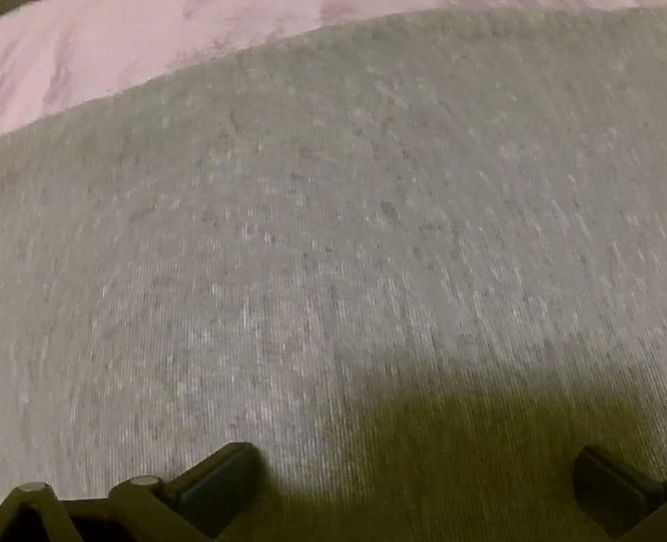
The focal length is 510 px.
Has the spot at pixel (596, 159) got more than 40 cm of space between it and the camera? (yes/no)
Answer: No.
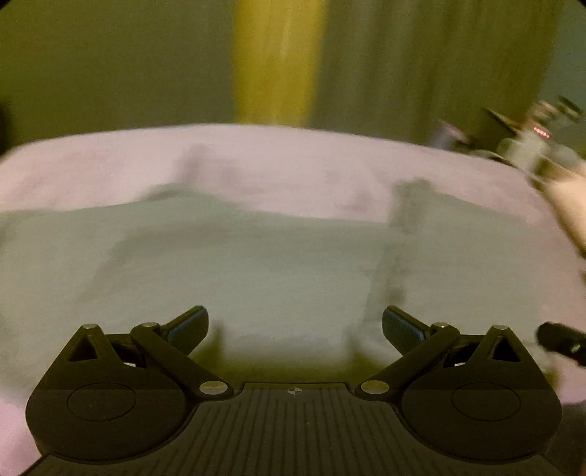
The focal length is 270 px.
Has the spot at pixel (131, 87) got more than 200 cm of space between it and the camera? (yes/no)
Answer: No.
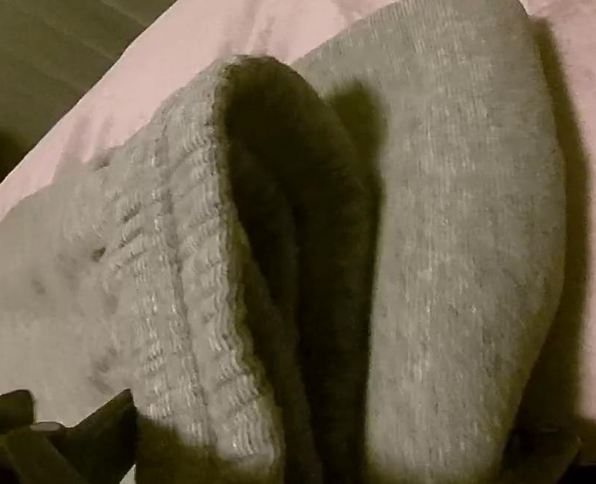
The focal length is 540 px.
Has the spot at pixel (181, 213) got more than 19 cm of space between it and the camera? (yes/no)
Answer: No.
